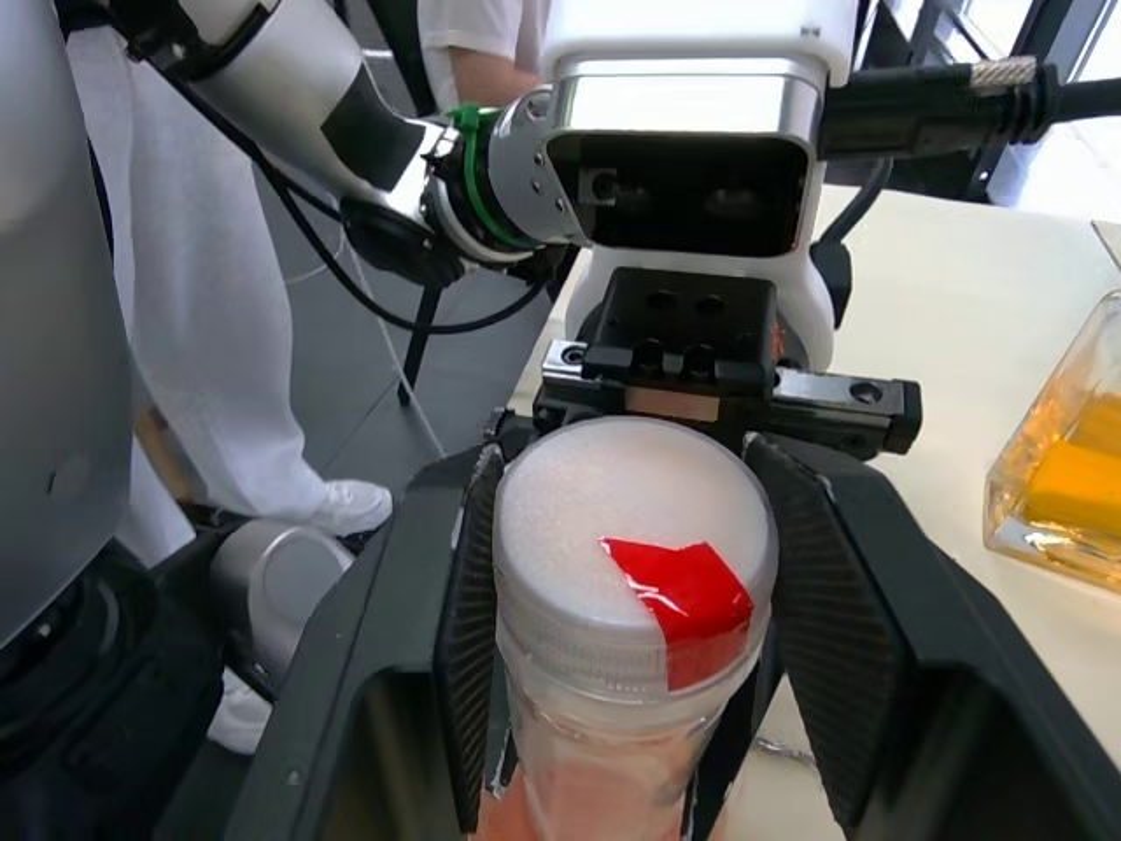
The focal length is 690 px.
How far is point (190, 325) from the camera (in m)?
0.820
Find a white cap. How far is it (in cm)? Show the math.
Position in the image: (640, 480)
Edge pixels: (496, 558), (776, 558)
Apparent span = 776 - 496 = 280 px
Real span ≈ 3.4 cm
Distance = focal length × real span / apparent span = 690 × 3.4 / 280 = 8.4 cm
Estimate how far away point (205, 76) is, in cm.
26.8
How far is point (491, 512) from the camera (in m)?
0.088
